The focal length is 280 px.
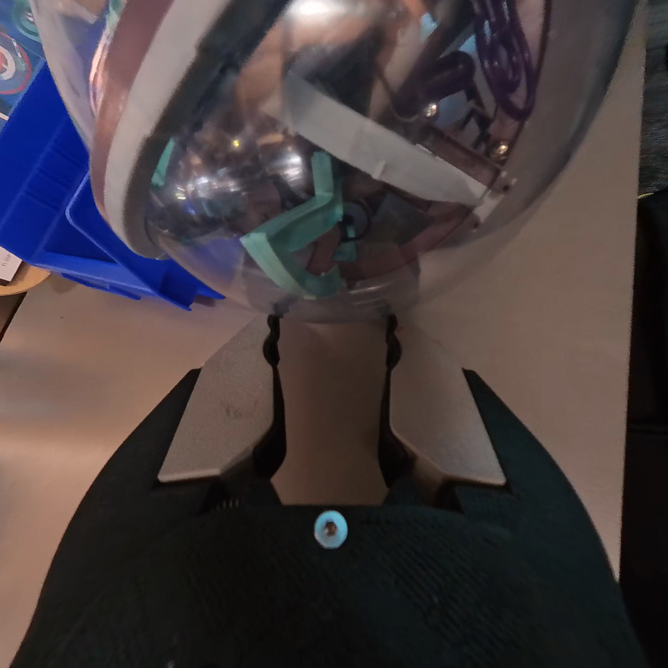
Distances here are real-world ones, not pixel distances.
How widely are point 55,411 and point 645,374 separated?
0.49 metres

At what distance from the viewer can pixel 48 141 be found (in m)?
0.25

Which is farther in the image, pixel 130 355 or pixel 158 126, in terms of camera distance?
pixel 130 355

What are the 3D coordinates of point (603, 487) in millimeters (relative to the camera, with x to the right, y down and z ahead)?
(99, 56, 103)

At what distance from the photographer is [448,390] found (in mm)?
84

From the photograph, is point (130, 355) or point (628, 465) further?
point (130, 355)

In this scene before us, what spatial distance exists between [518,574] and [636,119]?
207 millimetres

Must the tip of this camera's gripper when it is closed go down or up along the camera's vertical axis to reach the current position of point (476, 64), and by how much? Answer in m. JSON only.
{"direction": "up", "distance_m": 0.028}

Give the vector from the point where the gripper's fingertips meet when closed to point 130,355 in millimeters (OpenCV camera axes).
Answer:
(-174, 33, 88)

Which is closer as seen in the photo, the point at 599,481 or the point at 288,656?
the point at 288,656

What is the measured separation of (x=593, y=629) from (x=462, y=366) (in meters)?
0.10

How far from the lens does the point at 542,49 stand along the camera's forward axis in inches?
1.81

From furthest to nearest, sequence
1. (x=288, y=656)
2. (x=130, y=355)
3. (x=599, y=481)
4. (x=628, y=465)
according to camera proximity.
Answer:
1. (x=130, y=355)
2. (x=628, y=465)
3. (x=599, y=481)
4. (x=288, y=656)

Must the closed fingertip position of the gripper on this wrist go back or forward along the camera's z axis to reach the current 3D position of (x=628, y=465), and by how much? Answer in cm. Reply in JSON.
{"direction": "forward", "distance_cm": 4.3}

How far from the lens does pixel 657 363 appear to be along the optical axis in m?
0.21

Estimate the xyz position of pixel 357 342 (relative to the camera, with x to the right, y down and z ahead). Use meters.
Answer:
(0.013, 0.005, 0.160)

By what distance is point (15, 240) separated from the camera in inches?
9.57

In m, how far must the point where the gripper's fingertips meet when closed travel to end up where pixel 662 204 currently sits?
0.31

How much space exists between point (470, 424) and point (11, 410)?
433 millimetres

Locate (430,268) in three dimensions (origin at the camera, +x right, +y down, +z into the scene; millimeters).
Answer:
(25, -17, 72)

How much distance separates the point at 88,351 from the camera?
0.27 meters

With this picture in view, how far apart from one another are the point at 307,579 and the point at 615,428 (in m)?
0.13

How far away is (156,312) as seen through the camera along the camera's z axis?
244mm

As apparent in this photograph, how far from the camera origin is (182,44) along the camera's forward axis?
0.04 m

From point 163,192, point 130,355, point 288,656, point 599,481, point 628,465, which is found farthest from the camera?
point 130,355

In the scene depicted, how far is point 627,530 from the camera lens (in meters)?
0.19

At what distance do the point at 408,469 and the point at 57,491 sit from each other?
299 mm
